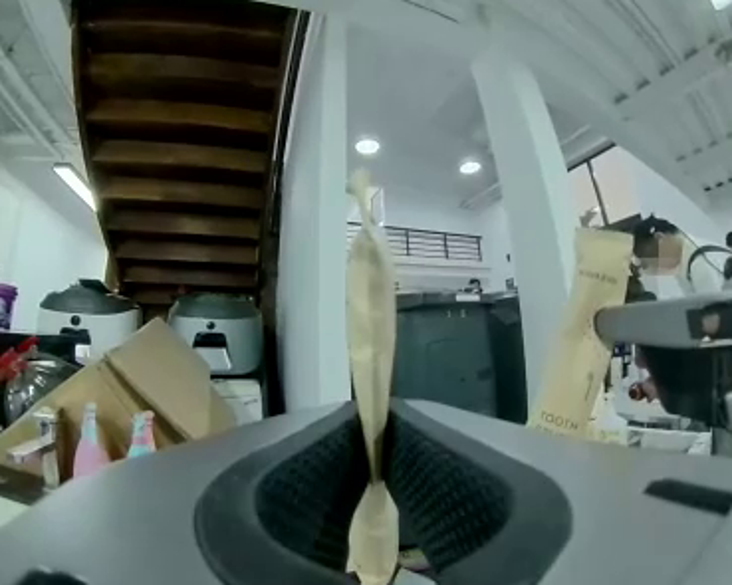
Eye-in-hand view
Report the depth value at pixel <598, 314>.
19.4 centimeters
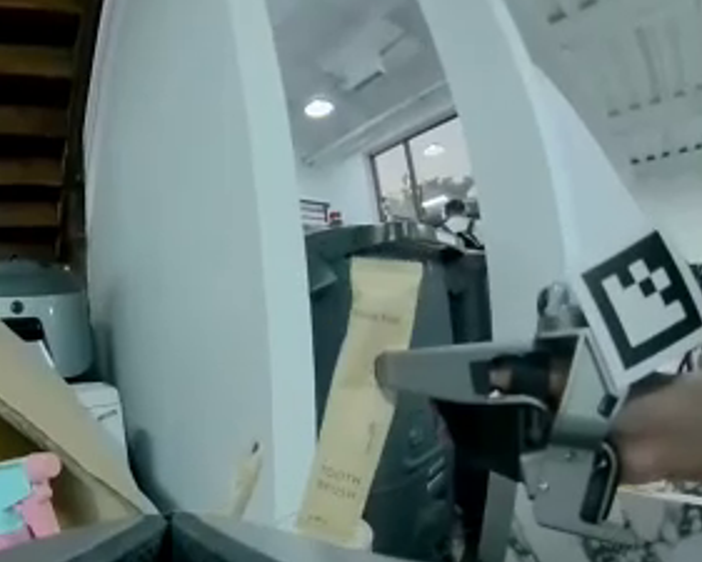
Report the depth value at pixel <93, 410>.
68.5 centimeters
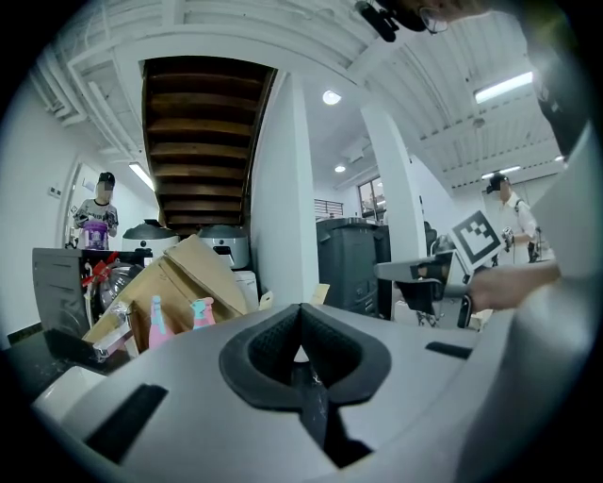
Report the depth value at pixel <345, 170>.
603.2 centimeters
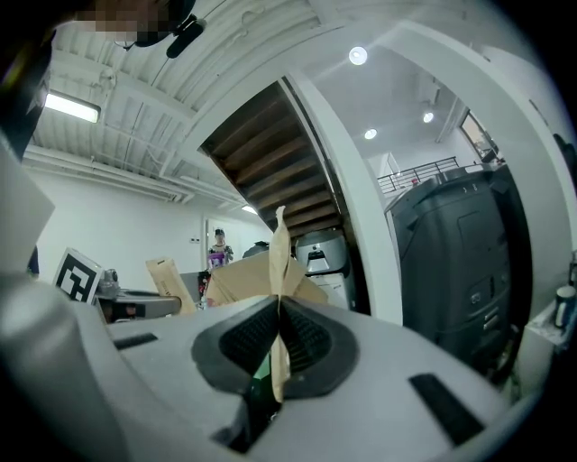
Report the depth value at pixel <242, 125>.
128.9 centimeters
